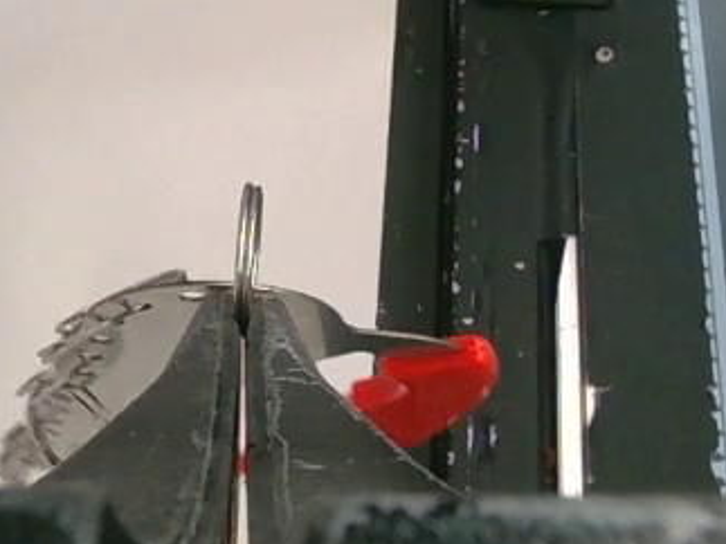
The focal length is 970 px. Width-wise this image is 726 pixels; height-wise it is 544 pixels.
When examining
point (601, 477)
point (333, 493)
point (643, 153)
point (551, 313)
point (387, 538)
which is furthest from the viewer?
point (643, 153)

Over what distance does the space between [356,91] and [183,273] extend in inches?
5.34

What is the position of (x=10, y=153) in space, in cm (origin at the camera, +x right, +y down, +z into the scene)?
(-18.5, -6.1, 48.5)

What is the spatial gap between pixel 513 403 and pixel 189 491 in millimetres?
386

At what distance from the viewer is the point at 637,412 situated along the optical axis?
453mm

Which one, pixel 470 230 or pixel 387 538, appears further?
pixel 470 230

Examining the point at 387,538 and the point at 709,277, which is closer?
the point at 387,538

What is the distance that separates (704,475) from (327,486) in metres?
0.400

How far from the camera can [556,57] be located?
520 millimetres

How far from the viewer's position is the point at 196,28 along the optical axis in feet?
1.707

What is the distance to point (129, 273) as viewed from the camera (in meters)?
0.466

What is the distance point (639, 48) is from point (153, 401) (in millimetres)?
474

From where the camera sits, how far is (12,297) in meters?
0.457

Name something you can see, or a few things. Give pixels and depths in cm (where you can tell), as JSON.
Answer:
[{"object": "thin wire ring", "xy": [252, 234]}, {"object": "black rail", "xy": [524, 221], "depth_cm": 48.5}, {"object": "keyring", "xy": [430, 385]}]

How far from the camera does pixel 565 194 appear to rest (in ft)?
1.612

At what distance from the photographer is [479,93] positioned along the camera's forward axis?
1.672 ft

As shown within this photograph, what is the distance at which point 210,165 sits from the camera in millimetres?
490

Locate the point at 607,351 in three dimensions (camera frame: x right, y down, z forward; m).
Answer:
(0.110, 0.036, 0.462)
